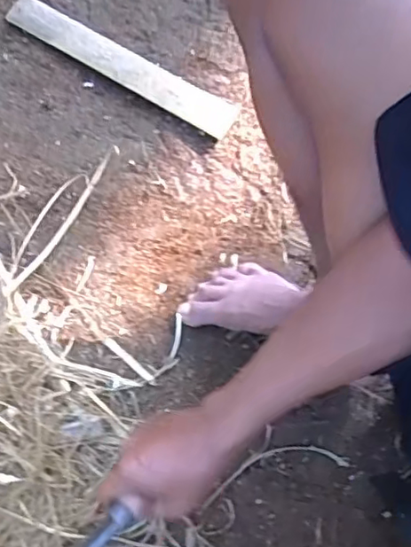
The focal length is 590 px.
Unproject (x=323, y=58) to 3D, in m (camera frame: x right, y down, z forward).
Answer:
(0.072, -0.133, 0.393)

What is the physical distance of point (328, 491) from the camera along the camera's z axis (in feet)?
2.16

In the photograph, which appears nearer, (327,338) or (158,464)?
(327,338)

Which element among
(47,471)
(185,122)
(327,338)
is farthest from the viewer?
(185,122)

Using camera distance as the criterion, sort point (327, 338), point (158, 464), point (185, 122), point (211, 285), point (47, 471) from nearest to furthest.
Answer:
point (327, 338) < point (158, 464) < point (47, 471) < point (211, 285) < point (185, 122)

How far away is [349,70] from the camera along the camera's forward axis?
1.286 ft

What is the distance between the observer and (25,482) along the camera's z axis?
1.961 feet

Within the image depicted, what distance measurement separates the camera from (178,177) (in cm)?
75.1

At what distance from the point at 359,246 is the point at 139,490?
0.26m

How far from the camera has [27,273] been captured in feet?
2.27

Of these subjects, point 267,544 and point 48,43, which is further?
point 48,43

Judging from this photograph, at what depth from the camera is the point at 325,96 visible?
41.2cm

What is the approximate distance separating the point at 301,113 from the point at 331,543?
1.512 ft

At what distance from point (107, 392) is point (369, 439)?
0.993ft

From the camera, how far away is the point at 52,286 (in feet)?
2.28

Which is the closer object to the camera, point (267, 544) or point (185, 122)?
point (267, 544)

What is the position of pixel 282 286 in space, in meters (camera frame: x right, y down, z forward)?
(0.085, 0.016, 0.674)

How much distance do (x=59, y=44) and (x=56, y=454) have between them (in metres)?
0.52

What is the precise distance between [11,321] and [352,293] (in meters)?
0.40

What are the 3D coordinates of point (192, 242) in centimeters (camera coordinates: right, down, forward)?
(-1.7, -3.7, 72.9)

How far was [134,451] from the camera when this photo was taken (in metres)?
0.47

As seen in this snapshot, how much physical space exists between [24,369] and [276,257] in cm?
32.4

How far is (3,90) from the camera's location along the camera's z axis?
78.3cm
